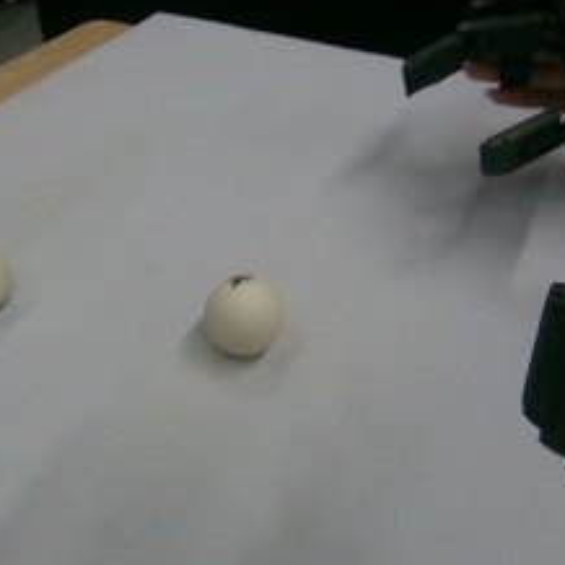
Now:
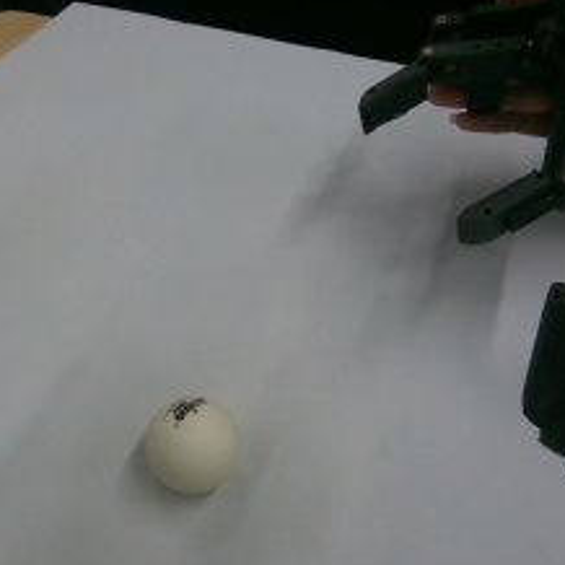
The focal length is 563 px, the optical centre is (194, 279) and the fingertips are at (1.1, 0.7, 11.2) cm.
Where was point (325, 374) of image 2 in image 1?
[361, 288]
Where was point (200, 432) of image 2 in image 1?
[253, 294]
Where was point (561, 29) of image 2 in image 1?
out of view
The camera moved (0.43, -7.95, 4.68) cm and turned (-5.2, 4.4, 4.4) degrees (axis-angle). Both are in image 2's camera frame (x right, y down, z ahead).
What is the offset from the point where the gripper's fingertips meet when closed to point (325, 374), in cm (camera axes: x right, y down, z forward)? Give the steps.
Match in image 1: (361, 288)
Lens distortion: small
With the camera's turn undone = (361, 288) rotated by (5.2, -4.4, -4.4) degrees = (314, 226)
Shift in y = 226 − 374 = -148 px
Pixels from centre = 226 − 279 = -53 px
Depth = (focal length × move down − pixels from centre × move ahead) ÷ shift = (563 × (-7.95) − (-53) × 4.68) ÷ (-148) = (-4475.85 − (-248.04)) ÷ (-148) = -4227.81 ÷ (-148) = 28.6 cm
Right of the camera = (x − centre x) × depth ÷ focal length = (325 − 194) × 28.6 ÷ 563 = 6.7 cm
Down from the camera = (y − centre y) × depth ÷ focal length = (374 − 279) × 28.6 ÷ 563 = 4.8 cm
Offset = (right, down, depth) − fingertips = (6.7, 4.8, 28.6) − (1.1, 0.7, 11.2) = (5.6, 4.1, 17.4) cm
Would closing now pinch that exact spot? no
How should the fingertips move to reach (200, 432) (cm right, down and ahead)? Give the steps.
Match in image 1: (253, 294)
Lens distortion: small
With the camera's turn undone = (253, 294) rotated by (5.2, -4.4, -4.4) degrees = (209, 240)
Shift in y = 240 − 432 = -192 px
Pixels from centre = 240 − 279 = -39 px
Depth = (focal length × move down − pixels from centre × move ahead) ÷ shift = (563 × (-7.95) − (-39) × 4.68) ÷ (-192) = (-4475.85 − (-182.52)) ÷ (-192) = -4293.33 ÷ (-192) = 22.4 cm
Right of the camera = (x − centre x) × depth ÷ focal length = (200 − 194) × 22.4 ÷ 563 = 0.2 cm
Down from the camera = (y − centre y) × depth ÷ focal length = (432 − 279) × 22.4 ÷ 563 = 6.1 cm
Offset = (right, down, depth) − fingertips = (0.2, 6.1, 22.4) − (1.1, 0.7, 11.2) = (-0.9, 5.4, 11.2) cm
Would closing now pinch that exact spot? no
